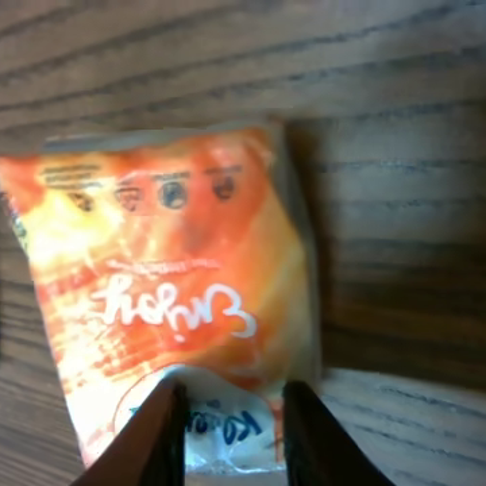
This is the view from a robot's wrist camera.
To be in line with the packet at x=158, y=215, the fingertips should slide 0.6 in left.
